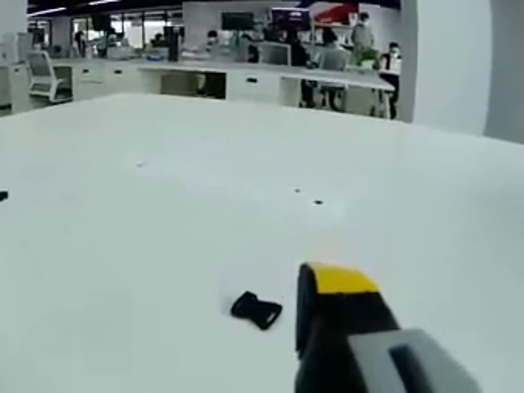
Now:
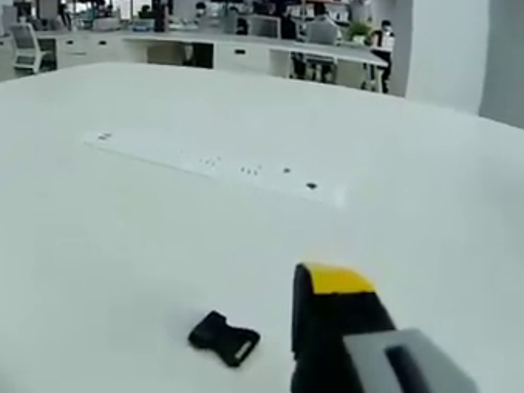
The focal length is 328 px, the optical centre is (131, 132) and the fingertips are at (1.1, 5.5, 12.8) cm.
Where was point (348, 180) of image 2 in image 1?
[350, 195]
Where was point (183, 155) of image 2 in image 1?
[203, 176]
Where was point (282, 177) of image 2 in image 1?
[292, 196]
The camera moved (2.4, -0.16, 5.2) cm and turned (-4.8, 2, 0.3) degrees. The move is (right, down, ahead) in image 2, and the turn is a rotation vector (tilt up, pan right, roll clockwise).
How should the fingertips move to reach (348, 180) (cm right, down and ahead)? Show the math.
Match in image 1: (350, 195)
Lens distortion: too large to triangulate
Depth ≈ 26.1 cm
Right of the camera ≈ 20.8 cm
Down from the camera ≈ 4.6 cm
Offset = (right, down, depth) - fingertips = (20.8, 4.6, 26.1) - (1.1, 5.5, 12.8) = (19.7, -0.9, 13.3) cm
Between the fingers? no
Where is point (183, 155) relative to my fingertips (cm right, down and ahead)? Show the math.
Match in image 1: (203, 176)
Lens distortion: too large to triangulate
Depth ≈ 33.4 cm
Right of the camera = (x - centre x) · depth / focal length = (183 - 131) · 33.4 / 328 = 5.3 cm
Down from the camera = (y - centre y) · depth / focal length = (155 - 132) · 33.4 / 328 = 2.3 cm
Offset = (right, down, depth) - fingertips = (5.3, 2.3, 33.4) - (1.1, 5.5, 12.8) = (4.2, -3.2, 20.6) cm
Between the fingers? no
